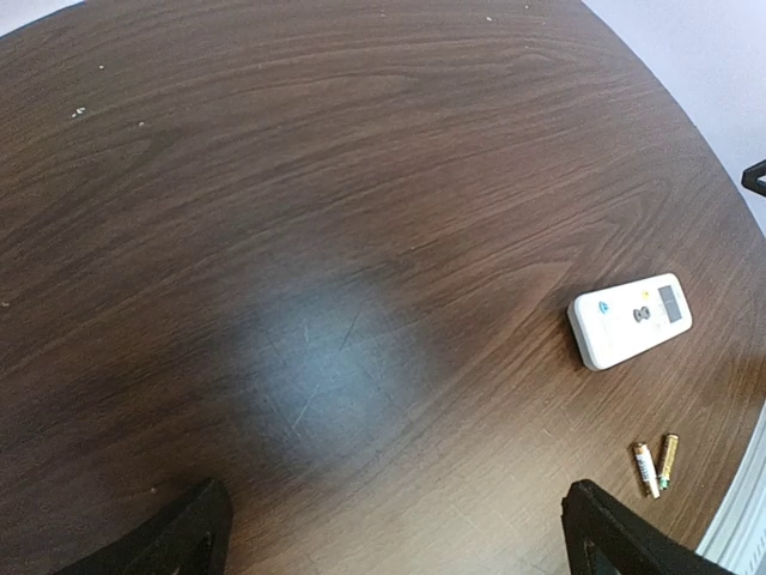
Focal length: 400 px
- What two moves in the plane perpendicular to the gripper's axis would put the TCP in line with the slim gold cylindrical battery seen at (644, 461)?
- The in-plane displacement from the gripper axis to the slim gold cylindrical battery seen at (644, 461) amounts to 172 millimetres right and 108 millimetres down.
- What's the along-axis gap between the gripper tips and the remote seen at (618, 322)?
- 148 millimetres from the fingertips.
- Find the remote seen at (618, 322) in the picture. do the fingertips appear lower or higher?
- In the picture, the fingertips appear lower than the remote seen at (618, 322).
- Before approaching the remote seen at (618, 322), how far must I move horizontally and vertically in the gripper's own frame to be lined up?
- The sideways and vertical offset from the gripper's axis to the remote seen at (618, 322) is 145 millimetres right and 24 millimetres down.
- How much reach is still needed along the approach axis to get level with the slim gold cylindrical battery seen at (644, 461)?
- 99 millimetres ahead.
